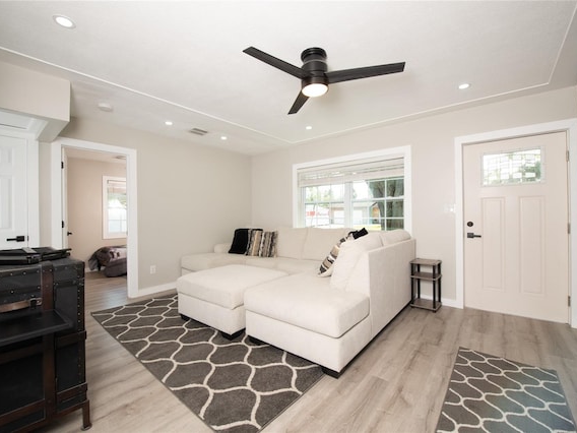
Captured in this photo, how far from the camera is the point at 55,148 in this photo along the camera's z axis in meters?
3.23

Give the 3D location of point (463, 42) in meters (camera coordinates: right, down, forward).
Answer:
(1.28, -1.28, 1.99)

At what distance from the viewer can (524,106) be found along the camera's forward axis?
2.93 metres

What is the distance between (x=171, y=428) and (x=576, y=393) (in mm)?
2518

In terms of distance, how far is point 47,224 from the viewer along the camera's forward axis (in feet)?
10.4

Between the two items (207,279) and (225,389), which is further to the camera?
(207,279)

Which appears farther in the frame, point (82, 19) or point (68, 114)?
point (68, 114)

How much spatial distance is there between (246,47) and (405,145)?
2.54m

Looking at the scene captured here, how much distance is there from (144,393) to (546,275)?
3916mm

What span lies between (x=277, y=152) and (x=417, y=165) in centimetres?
257

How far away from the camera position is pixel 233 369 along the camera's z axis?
2057 millimetres

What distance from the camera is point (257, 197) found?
557cm

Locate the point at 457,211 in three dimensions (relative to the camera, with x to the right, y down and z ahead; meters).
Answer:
(2.05, -0.06, 3.30)

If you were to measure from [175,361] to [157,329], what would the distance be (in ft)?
2.41

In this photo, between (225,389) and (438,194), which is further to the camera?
(438,194)

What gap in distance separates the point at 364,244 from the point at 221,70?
1975 mm

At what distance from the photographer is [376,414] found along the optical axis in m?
1.60

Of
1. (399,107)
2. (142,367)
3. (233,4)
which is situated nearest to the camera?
(233,4)

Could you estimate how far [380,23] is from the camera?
181cm

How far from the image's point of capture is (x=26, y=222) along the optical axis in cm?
300

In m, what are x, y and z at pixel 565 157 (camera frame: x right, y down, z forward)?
(2.83, -0.61, 2.79)

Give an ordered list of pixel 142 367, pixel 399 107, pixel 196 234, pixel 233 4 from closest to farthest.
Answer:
pixel 233 4 < pixel 142 367 < pixel 399 107 < pixel 196 234

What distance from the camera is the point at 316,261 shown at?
397cm
